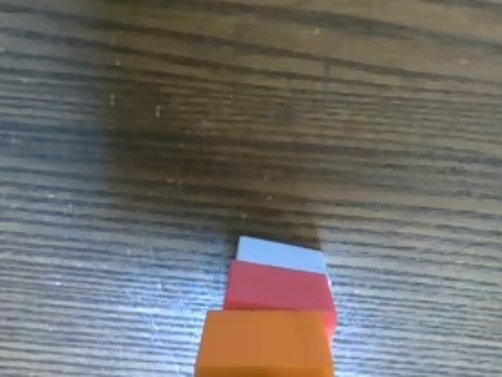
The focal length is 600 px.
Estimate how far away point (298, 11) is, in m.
0.16
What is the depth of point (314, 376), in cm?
11.3
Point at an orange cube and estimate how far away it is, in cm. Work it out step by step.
Location: (267, 352)
Endpoints: (200, 350), (330, 350)
Apparent size = 330 - 200 = 130 px
Actual size ~ 2.6 cm
Depth = focal length * actual size / apparent size = 600 * 2.6 / 130 = 12.0 cm
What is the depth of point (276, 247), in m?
0.18
